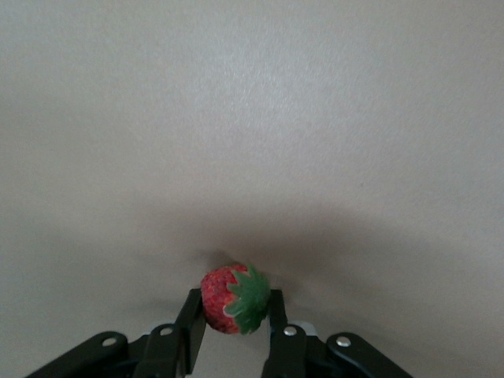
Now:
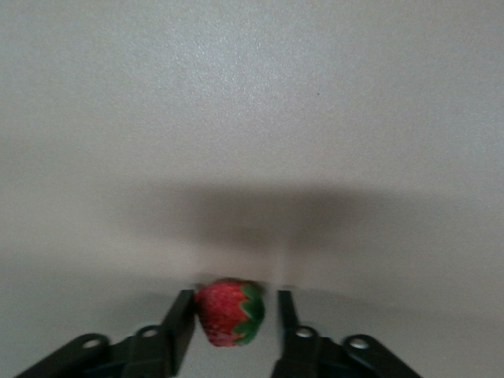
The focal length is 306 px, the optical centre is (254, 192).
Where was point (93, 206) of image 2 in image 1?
[127, 238]
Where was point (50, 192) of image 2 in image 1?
[90, 216]
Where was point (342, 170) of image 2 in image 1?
[372, 260]
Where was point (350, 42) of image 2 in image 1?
[404, 144]
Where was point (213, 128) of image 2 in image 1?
[258, 194]
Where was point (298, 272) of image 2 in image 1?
hidden
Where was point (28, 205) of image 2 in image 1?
[68, 223]
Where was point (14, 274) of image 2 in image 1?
[36, 283]
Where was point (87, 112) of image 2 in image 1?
[145, 152]
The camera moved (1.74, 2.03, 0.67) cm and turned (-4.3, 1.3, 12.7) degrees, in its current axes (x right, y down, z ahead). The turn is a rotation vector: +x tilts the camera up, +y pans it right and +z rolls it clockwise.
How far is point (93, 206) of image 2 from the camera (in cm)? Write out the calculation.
Match in image 1: (127, 238)
Lens distortion: small
Without the rotation = (127, 238) rotated by (4.3, -1.3, -12.7) degrees = (131, 243)
Shift in x = 131 - 93 = 38 px
Pixels from centre = 131 - 254 = -123 px
Depth = (focal length * move right - pixels from centre * move ahead) / shift = (306 * 1.74 - (-123) * 0.67) / 38 = (532.44 - (-82.41)) / 38 = 614.85 / 38 = 16.2 cm
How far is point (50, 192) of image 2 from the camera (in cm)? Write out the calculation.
Match in image 1: (90, 216)
Lens distortion: small
Without the rotation = (90, 216) rotated by (4.3, -1.3, -12.7) degrees = (89, 230)
Shift in x = 89 - 50 = 39 px
Pixels from centre = 89 - 254 = -165 px
Depth = (focal length * move right - pixels from centre * move ahead) / shift = (306 * 1.74 - (-165) * 0.67) / 39 = (532.44 - (-110.55)) / 39 = 642.99 / 39 = 16.5 cm
